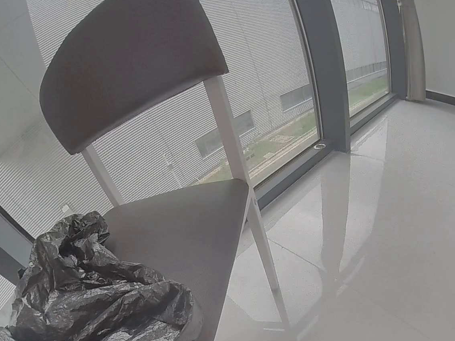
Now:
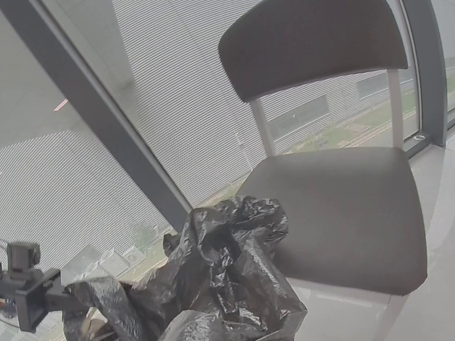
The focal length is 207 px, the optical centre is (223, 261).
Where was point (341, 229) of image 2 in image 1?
hidden
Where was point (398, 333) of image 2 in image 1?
out of view
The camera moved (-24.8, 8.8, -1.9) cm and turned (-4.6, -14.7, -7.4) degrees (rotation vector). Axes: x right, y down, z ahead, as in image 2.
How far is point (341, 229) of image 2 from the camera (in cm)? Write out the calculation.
Same point in image 1: hidden, so can't triangulate
Depth ≈ 27.2 cm
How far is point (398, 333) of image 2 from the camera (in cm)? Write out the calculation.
Same point in image 1: out of view, so can't triangulate
Depth ≈ 48.0 cm
